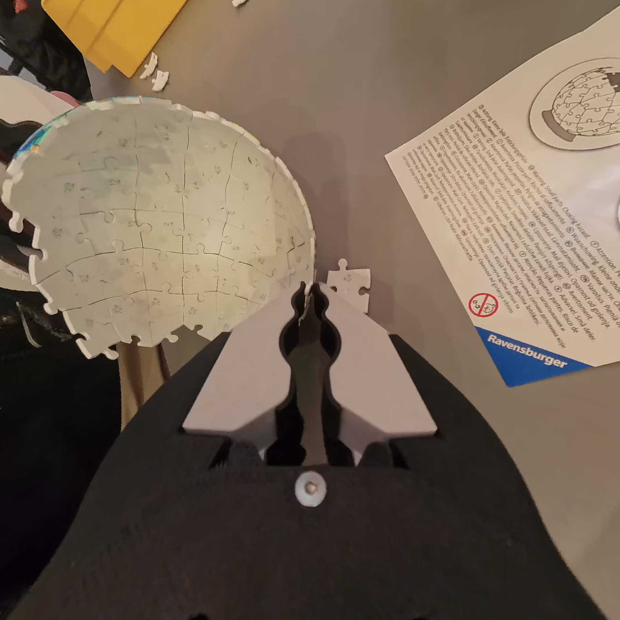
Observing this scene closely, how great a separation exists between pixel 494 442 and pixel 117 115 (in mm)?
168

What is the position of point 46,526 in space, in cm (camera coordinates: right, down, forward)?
(-20.6, 16.9, 20.4)

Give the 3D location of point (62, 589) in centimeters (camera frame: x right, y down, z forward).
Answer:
(-3.9, 4.4, 4.1)

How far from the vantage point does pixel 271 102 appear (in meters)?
0.235

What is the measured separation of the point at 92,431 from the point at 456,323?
31.2cm

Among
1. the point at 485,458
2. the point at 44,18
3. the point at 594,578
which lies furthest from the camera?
the point at 44,18

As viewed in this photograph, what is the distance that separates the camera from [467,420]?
6.7 cm

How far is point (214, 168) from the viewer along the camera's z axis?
13.3cm

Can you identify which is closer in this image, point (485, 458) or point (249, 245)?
point (485, 458)

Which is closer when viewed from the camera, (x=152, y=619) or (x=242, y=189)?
(x=152, y=619)

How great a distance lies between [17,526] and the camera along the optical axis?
190 mm

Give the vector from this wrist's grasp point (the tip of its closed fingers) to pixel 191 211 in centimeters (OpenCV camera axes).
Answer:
(-7.0, -4.3, -0.1)

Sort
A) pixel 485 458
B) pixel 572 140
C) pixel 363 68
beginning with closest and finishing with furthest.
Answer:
pixel 485 458 < pixel 572 140 < pixel 363 68

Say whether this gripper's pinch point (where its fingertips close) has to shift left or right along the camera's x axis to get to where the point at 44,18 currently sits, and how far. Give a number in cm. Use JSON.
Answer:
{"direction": "left", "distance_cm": 133.3}

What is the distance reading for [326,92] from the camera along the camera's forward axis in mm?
205

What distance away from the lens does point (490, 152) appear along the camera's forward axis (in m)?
0.139

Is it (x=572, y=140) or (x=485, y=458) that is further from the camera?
(x=572, y=140)

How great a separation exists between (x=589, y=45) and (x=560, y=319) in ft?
0.453

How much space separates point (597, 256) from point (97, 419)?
0.370 metres

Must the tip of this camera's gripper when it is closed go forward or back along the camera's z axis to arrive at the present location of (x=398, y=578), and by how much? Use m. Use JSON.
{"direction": "back", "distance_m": 0.113}

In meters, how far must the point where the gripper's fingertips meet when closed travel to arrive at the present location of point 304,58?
0.216

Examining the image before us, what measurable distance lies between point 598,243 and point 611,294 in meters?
0.022

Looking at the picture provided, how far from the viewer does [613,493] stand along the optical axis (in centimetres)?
9.4

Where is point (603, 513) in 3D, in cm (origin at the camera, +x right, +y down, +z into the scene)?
(10.6, 7.4, 9.4)

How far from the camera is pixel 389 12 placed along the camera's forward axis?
19.2cm

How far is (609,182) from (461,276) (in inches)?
2.68

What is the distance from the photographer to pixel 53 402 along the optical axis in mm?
221
